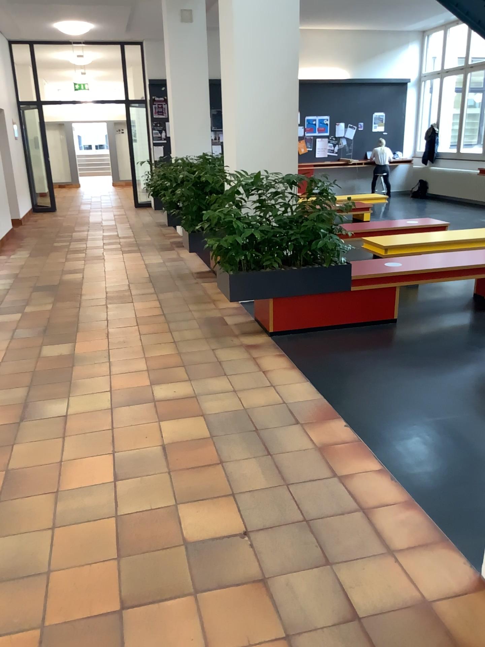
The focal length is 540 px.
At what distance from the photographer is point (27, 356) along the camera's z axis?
3.99m

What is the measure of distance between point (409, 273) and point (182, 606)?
3.38 metres

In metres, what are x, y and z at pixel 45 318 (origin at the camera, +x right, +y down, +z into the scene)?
(-1.74, 0.02, 4.78)

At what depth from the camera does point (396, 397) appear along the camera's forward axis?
3.23 m

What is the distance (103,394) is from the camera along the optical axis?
11.0ft

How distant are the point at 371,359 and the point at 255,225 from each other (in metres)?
1.31

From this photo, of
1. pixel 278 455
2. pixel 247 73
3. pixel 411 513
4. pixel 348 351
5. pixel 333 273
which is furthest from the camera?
pixel 247 73

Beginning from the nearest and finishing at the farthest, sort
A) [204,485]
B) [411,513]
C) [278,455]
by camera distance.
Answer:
[411,513] → [204,485] → [278,455]

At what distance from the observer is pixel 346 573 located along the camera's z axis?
1.93 m

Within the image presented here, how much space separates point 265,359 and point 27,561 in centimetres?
216

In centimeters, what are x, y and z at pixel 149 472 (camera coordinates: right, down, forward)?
(-44, 74, 254)

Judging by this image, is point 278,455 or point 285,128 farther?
point 285,128

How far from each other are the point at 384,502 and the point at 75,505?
4.35ft

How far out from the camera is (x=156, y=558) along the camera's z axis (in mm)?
2014

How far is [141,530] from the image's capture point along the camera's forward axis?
2.16m

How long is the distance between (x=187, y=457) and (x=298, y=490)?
1.95 ft

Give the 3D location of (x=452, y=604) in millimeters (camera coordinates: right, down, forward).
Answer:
(706, 963, 1798)

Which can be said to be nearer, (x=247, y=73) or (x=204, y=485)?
(x=204, y=485)

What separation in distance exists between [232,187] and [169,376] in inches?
65.0

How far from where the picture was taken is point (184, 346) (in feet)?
13.4

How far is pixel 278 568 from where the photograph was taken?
1.95m

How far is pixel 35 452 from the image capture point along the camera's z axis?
2.74m
